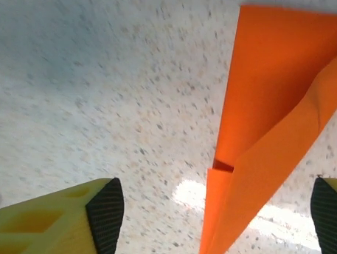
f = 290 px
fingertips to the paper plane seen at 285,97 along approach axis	0.084 meters
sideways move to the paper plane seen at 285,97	0.042 meters to the right
